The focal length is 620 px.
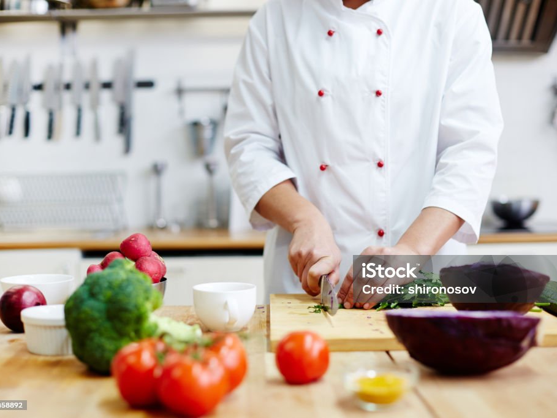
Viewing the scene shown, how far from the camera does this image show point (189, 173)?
295cm

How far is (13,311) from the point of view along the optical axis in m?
1.01

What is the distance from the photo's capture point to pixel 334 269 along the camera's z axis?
3.88 ft

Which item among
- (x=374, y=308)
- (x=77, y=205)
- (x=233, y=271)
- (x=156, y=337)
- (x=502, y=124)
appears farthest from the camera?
(x=77, y=205)

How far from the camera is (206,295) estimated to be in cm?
97

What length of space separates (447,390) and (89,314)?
441mm

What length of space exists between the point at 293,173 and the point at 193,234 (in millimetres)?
1283

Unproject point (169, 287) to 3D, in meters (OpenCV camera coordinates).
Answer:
(-0.41, 0.30, 2.38)

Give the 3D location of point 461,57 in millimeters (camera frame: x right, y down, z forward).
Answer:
(414, -343, 1404)

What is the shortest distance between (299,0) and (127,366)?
1.13m

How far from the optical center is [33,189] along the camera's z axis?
2925mm

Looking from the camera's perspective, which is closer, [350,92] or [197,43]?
[350,92]

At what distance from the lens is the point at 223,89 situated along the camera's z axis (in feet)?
9.58

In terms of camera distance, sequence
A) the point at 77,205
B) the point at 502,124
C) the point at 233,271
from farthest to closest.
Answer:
the point at 77,205 → the point at 233,271 → the point at 502,124

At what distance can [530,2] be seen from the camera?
109 inches

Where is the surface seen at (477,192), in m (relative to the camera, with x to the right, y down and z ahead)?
(0.42, -0.04, 1.30)

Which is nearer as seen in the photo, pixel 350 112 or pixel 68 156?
pixel 350 112

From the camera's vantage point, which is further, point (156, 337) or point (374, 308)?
point (374, 308)

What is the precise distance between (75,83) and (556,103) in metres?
2.25

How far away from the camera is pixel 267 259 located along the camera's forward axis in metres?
1.55

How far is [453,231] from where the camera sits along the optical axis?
50.7 inches

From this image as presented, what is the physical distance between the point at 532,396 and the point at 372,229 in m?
0.74

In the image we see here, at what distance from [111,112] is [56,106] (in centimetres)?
25
